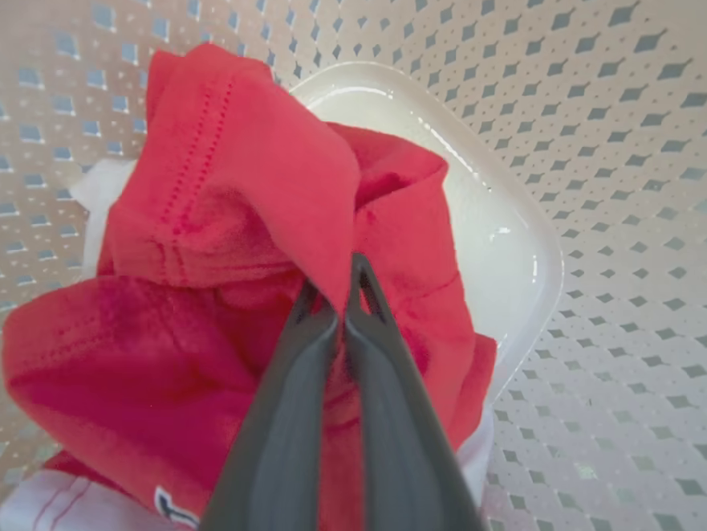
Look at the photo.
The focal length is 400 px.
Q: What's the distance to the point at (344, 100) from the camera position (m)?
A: Maybe 0.206 metres.
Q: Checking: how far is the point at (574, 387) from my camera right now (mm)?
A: Roughly 176 millimetres.
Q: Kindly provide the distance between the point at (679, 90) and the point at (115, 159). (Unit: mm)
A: Looks like 200 millimetres.
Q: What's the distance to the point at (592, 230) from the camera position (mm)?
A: 204 millimetres, roughly.
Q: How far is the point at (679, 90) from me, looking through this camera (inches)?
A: 5.5 inches from the camera.
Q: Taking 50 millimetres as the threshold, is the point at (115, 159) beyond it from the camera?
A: Yes
